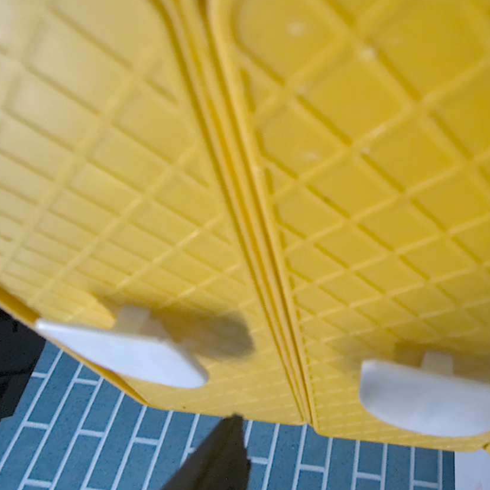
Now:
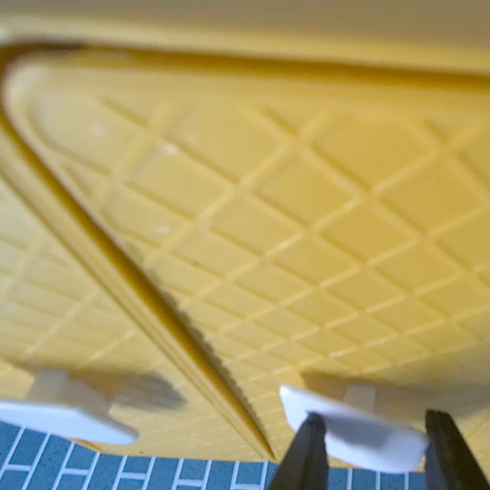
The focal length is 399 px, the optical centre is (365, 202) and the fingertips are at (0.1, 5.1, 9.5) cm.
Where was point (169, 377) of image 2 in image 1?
[250, 321]
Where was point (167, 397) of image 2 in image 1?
[238, 344]
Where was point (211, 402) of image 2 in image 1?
[280, 352]
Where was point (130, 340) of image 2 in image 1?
[231, 275]
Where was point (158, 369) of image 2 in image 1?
[243, 310]
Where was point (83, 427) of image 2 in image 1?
[163, 364]
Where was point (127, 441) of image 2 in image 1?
[193, 386]
